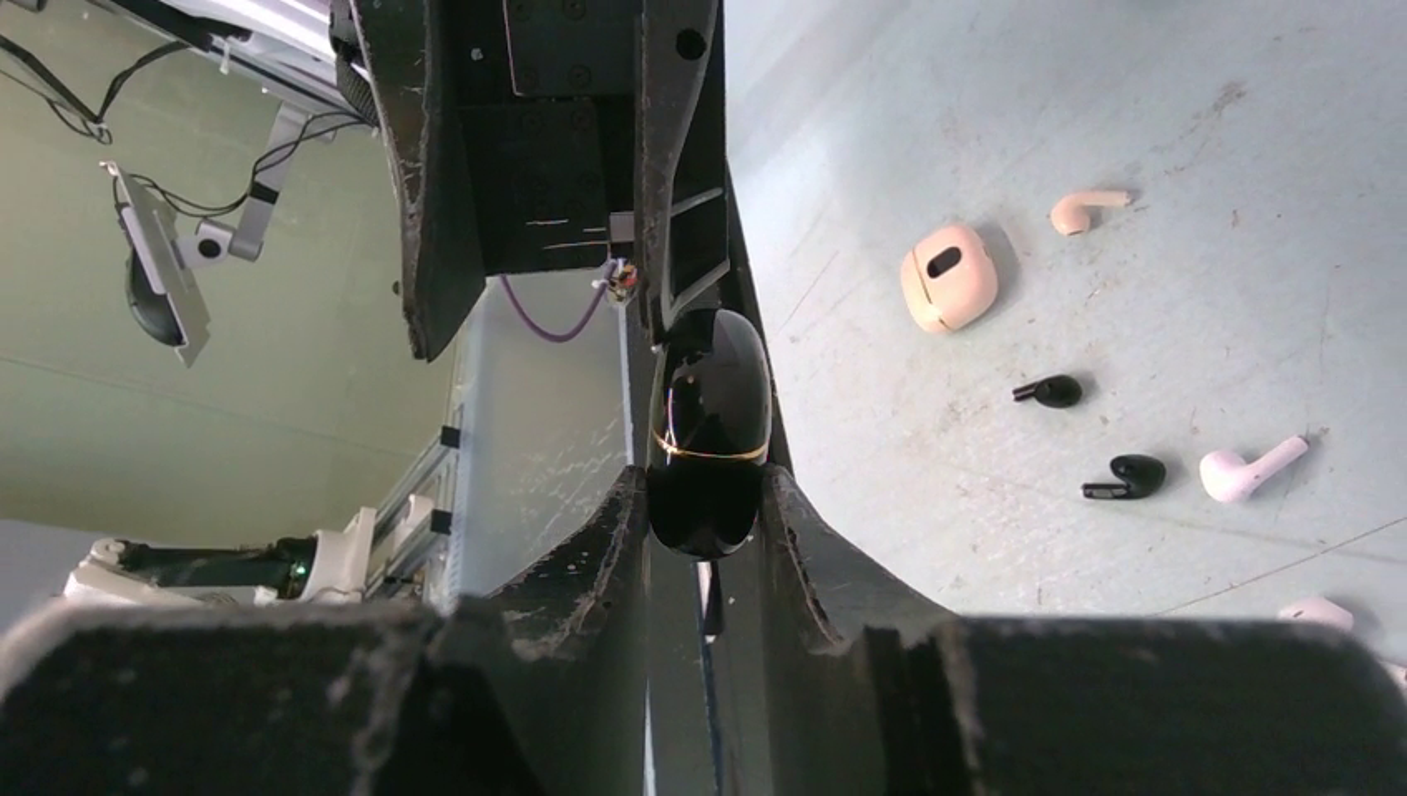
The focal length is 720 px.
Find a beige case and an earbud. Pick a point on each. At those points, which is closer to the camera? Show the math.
Beige case: pixel (949, 291), depth ≈ 34.2 cm
Earbud: pixel (1233, 476), depth ≈ 23.6 cm
Comparison: 23.6 < 34.2
Answer: earbud
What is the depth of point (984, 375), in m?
0.339
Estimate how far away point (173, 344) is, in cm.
69.1
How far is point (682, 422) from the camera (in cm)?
12.6
